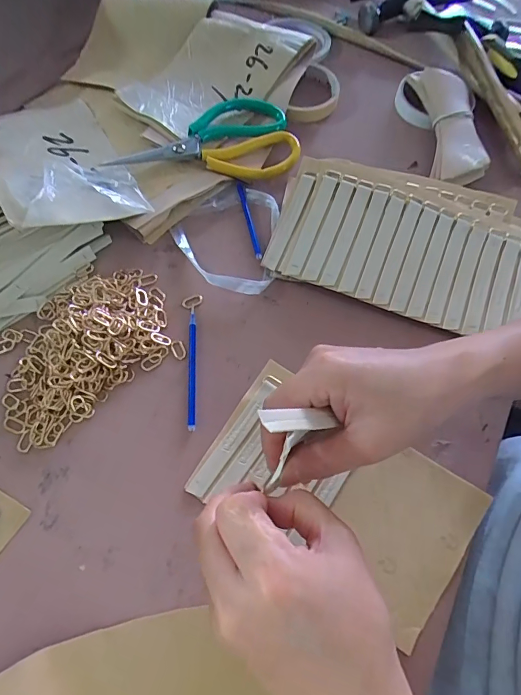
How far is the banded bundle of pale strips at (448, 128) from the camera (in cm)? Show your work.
Opposite edges: (417, 71), (474, 181)
Real size across the view ≈ 13.4 cm
Size in the image = √((474 - 417)² + (181 - 71)²) = 124 px
Focal length ≈ 420 px
Depth = focal length × real size / size in the image = 420 × 13.4 / 124 = 45.4 cm
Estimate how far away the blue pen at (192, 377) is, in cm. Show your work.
Opposite edges: (192, 308), (191, 431)
Real size across the view ≈ 10.0 cm
Size in the image = √((192 - 191)² + (431 - 308)²) = 123 px
Depth = focal length × real size / size in the image = 420 × 10.0 / 123 = 34.1 cm
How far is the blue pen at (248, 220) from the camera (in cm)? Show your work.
Opposite edges: (239, 180), (259, 261)
Real size across the view ≈ 8.0 cm
Size in the image = √((259 - 239)² + (261 - 180)²) = 83 px
Depth = focal length × real size / size in the image = 420 × 8.0 / 83 = 40.5 cm
